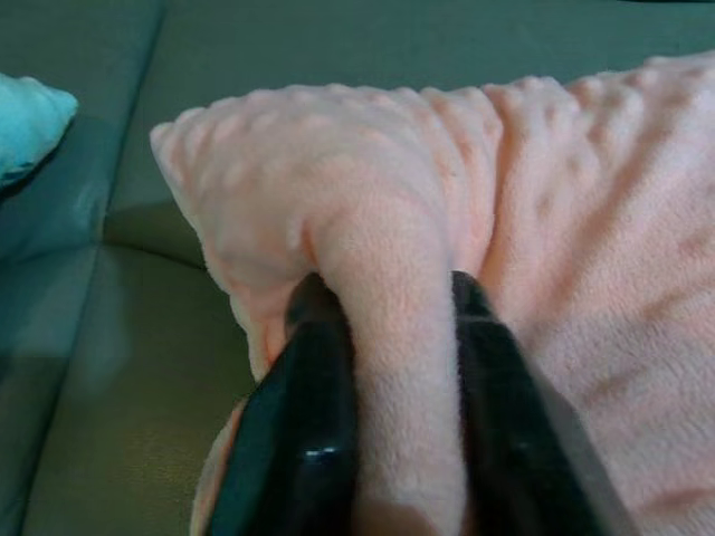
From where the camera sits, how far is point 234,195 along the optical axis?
12.7 cm

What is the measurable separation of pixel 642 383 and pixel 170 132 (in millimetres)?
167

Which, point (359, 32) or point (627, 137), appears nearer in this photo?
point (627, 137)

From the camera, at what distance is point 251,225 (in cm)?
11.7

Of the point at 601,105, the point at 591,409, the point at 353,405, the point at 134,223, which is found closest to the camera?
the point at 353,405

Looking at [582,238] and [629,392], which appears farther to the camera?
[582,238]

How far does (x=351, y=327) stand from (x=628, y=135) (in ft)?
0.374

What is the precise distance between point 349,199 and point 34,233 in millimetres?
326

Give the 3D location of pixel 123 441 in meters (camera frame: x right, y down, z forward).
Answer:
(-0.135, 0.100, 0.263)

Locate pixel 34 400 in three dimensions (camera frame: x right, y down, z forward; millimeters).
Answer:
(-191, 78, 270)

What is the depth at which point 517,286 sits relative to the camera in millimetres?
108

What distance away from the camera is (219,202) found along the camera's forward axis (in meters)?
0.134

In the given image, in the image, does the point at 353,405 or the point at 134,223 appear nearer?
the point at 353,405

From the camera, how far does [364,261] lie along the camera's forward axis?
0.072 m

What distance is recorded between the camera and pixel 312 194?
0.303 ft

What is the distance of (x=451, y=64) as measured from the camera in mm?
395

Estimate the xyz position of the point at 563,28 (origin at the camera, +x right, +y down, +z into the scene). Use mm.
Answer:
(193, -225, 428)

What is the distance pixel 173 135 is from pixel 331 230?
117 mm

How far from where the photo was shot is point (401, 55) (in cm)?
39.8

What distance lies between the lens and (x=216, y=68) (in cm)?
39.0

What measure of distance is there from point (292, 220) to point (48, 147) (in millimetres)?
284

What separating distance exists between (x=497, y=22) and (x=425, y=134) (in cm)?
36.7

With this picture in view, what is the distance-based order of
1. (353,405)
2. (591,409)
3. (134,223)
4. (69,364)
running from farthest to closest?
1. (134,223)
2. (69,364)
3. (591,409)
4. (353,405)
